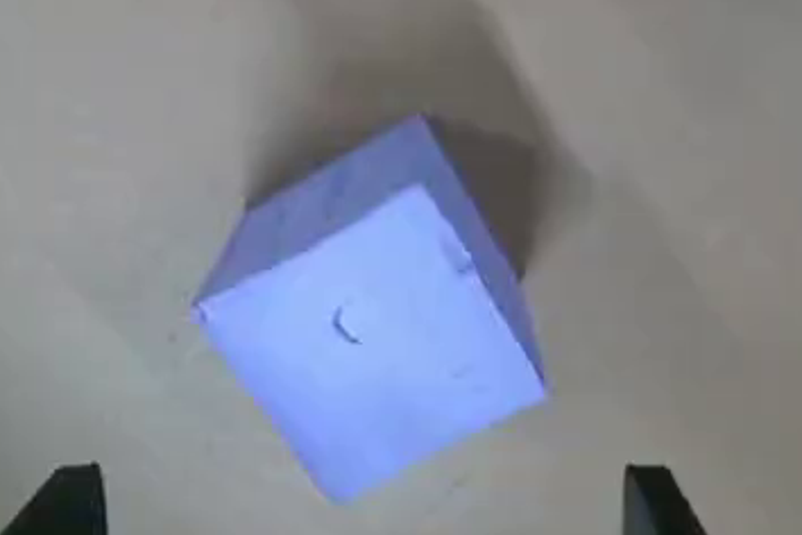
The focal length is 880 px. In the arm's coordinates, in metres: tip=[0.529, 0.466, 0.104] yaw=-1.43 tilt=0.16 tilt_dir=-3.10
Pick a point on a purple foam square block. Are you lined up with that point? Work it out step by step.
Purple foam square block: at (359, 302)
Spot straight below the gripper: (383, 371)
Offset right in the image: about -0.005 m
Offset up in the image: about 0.016 m
Image right, in the arm's axes = (cos(yaw), sin(yaw)) = (cos(-1.43), sin(-1.43)) = (0.140, -0.990)
Image up, in the arm's axes = (-sin(yaw), cos(yaw)) = (0.990, 0.140)
Move = offset right * image right + offset up * image up = -0.005 * (0.140, -0.990) + 0.016 * (0.990, 0.140) = (0.015, 0.007) m
New position = tip + move = (0.529, 0.466) + (0.015, 0.007) = (0.544, 0.473) m
Length of the move = sqrt(0.015^2 + 0.007^2) = 0.017 m
Lined up (within 0.02 m)? 0.017 < 0.02, so yes
